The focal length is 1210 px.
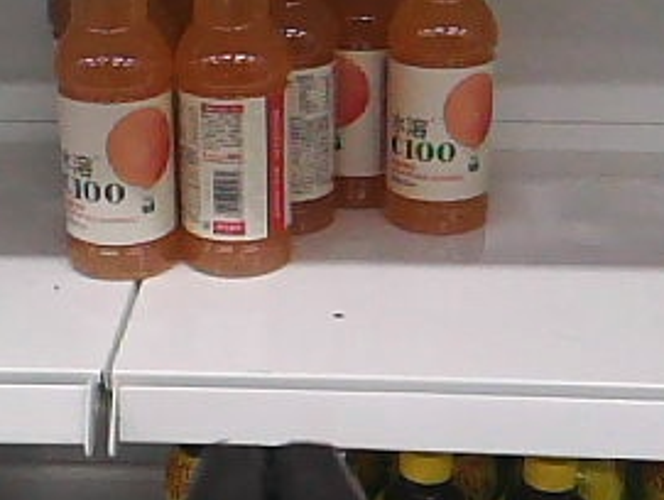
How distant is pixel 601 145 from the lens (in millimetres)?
875

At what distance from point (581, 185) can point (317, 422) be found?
319 millimetres

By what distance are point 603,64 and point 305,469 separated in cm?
78.5

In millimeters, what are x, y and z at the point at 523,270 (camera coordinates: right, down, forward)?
(107, 12, 692)

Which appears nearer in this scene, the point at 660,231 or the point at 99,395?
the point at 99,395

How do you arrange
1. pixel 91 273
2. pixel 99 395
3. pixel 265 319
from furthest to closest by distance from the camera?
pixel 91 273 → pixel 265 319 → pixel 99 395

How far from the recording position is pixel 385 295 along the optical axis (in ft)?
2.166

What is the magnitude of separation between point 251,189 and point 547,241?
0.188 meters

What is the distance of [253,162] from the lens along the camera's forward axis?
2.129 feet

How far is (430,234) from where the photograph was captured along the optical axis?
0.736 m

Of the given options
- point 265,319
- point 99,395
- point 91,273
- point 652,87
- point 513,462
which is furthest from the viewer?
point 652,87

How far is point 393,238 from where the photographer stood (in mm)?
728

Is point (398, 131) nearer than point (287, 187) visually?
No

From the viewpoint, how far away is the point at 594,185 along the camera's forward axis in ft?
2.678

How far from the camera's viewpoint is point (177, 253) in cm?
68.7

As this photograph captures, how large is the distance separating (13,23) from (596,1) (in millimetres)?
407

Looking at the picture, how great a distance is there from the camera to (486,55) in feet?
2.295

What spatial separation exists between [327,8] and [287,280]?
15.9 cm

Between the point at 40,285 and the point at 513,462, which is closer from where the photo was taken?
the point at 40,285

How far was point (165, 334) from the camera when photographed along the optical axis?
61.6cm

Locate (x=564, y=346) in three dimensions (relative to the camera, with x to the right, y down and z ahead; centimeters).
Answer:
(11.5, 4.8, 61.0)

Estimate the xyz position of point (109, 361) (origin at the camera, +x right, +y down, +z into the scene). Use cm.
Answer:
(-10.9, 5.5, 59.0)

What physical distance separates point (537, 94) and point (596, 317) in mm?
271
